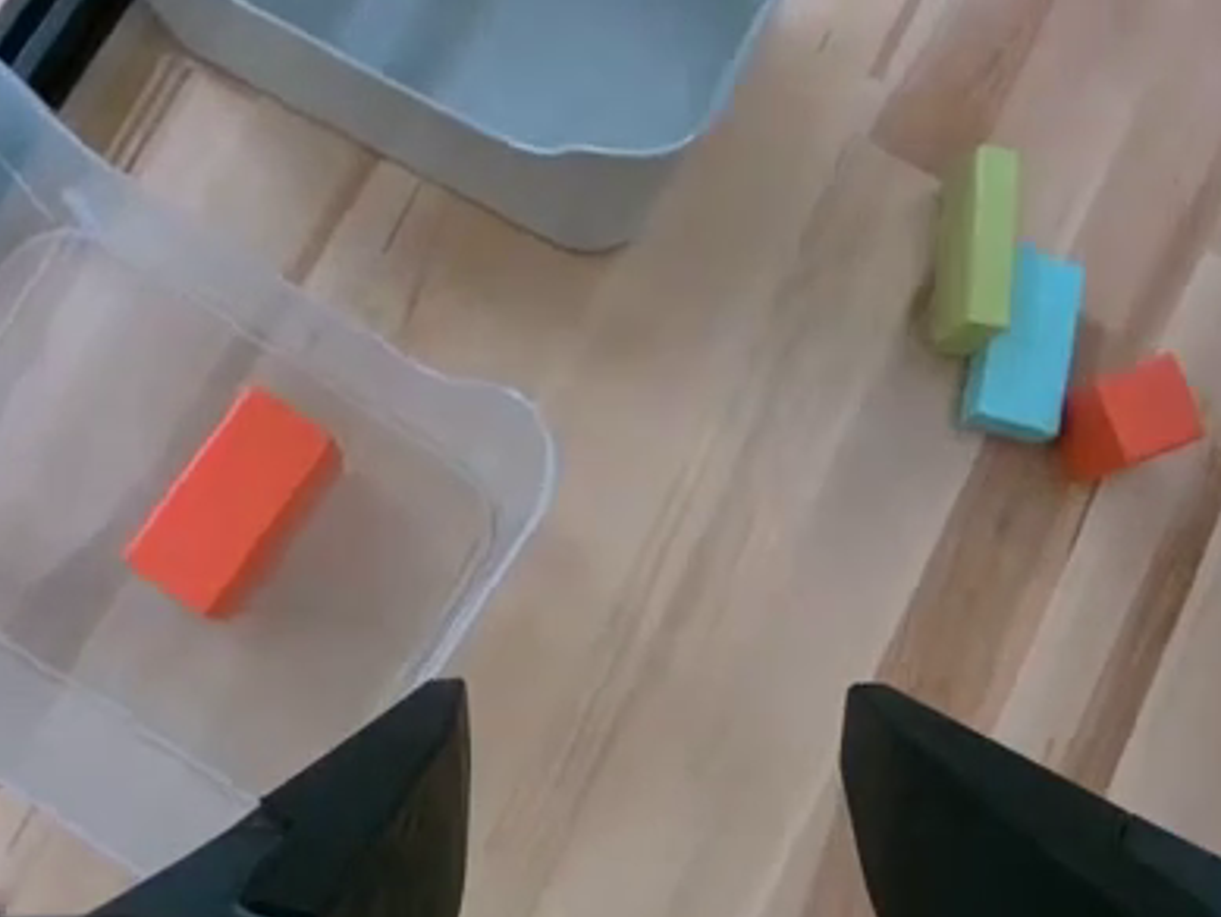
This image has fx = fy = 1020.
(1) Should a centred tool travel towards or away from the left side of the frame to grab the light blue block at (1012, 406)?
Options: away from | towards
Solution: away from
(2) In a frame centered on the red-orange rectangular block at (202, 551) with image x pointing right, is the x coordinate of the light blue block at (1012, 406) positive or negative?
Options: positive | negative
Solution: positive
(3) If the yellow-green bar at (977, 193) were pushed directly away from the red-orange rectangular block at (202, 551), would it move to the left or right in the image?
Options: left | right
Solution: right
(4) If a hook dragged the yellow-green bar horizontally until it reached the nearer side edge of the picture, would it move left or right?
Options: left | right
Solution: right
